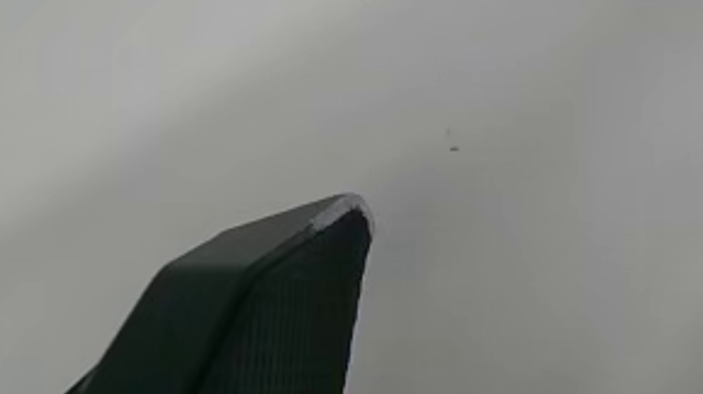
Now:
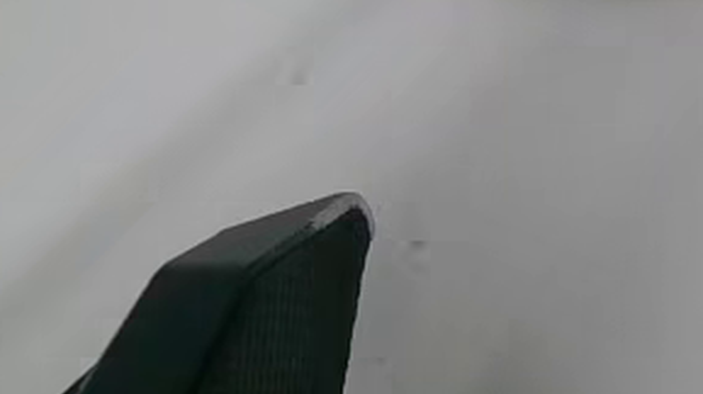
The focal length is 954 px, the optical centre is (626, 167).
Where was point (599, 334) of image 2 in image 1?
[598, 263]
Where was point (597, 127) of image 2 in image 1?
[629, 82]
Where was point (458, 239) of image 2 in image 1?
[490, 159]
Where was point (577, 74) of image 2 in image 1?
[620, 31]
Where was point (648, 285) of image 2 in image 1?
[648, 229]
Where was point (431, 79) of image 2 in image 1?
[491, 12]
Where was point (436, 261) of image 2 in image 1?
[468, 174]
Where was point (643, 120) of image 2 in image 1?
[671, 82]
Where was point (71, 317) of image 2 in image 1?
[150, 166]
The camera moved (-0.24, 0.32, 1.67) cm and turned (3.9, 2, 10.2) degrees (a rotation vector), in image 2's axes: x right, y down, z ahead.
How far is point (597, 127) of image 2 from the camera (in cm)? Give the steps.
Same point in image 1: (629, 82)
Lens distortion: small
Corrected for the turn = (629, 82) rotated by (-3.9, -2, -10.2) degrees = (587, 151)
Shift in y = 151 - 127 = 24 px
Pixels from centre = 151 - 167 = -16 px
Depth = (focal length * move down - pixels from centre * move ahead) / shift = (954 * 0.32 - (-16) * 1.67) / 24 = (305.28 - (-26.72)) / 24 = 332 / 24 = 13.8 cm
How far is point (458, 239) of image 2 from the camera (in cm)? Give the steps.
Same point in image 1: (490, 159)
Lens distortion: small
Corrected for the turn = (490, 159) rotated by (-3.9, -2, -10.2) degrees = (462, 251)
Shift in y = 251 - 239 = 12 px
Pixels from centre = 251 - 167 = 84 px
Depth = (focal length * move down - pixels from centre * move ahead) / shift = (954 * 0.32 - 84 * 1.67) / 12 = (305.28 - 140.28) / 12 = 165 / 12 = 13.8 cm
